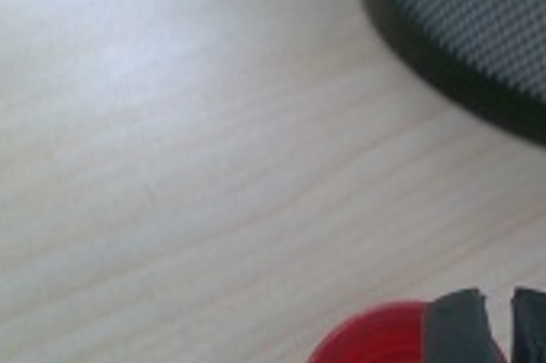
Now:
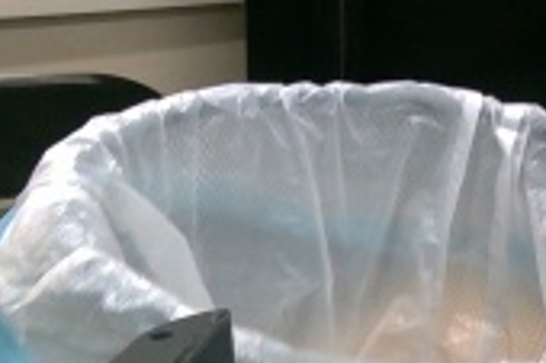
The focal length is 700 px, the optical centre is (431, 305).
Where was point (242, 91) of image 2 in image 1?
out of view
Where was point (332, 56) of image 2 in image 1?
out of view
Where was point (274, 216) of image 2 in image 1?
out of view
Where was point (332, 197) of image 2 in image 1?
out of view
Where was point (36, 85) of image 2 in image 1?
out of view
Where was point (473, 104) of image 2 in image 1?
out of view
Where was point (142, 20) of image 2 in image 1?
out of view
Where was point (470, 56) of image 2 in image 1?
out of view
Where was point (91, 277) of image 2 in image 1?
out of view
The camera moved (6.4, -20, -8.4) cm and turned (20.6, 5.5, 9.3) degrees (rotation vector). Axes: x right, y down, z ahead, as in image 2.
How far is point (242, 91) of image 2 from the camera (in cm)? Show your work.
In image 1: out of view, so can't triangulate
Estimated depth ≈ 31.2 cm
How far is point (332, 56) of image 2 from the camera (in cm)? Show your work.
In image 1: out of view, so can't triangulate
Estimated depth ≈ 154.7 cm
